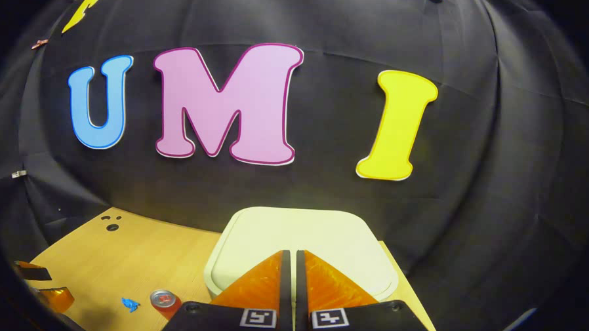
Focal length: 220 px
<question>So how far away from us is the bin lid seen at (301, 238) in this picture in m?</question>
<answer>0.262</answer>
<question>So how far away from us is point (193, 83) in this picture in m?</question>
<answer>0.392</answer>
<question>So how far away from us is point (146, 233) in this picture in m?</question>
<answer>0.571</answer>
<question>So how far away from us is point (369, 141) in this picture in m?</question>
<answer>0.462</answer>
<question>So how far away from us is point (159, 50) in this picture in m?</question>
<answer>0.344</answer>
